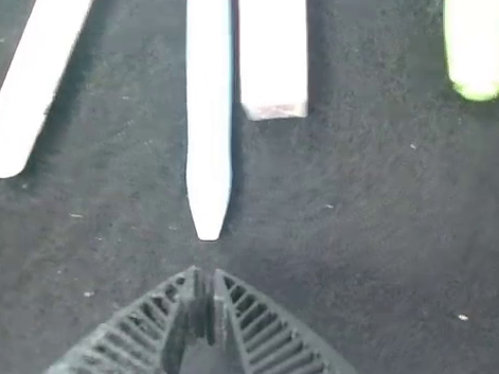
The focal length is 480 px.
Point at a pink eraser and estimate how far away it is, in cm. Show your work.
Location: (273, 40)
Edges: (238, 43), (307, 43)
Apparent span = 307 - 238 = 69 px
Actual span ≈ 2.0 cm
Depth = focal length · actual span / apparent span = 480 · 2.0 / 69 = 13.9 cm
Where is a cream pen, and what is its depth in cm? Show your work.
Location: (39, 69)
Edges: (13, 58), (61, 77)
Apparent span = √((61 - 13)² + (77 - 58)²) = 52 px
Actual span ≈ 1.6 cm
Depth = focal length · actual span / apparent span = 480 · 1.6 / 52 = 14.8 cm
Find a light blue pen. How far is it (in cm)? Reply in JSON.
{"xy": [209, 105], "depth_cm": 14.2}
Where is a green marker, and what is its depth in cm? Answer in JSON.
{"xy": [477, 30], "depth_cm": 13.8}
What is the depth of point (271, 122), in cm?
14.6
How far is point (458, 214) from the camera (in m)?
0.140
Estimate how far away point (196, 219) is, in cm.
13.9
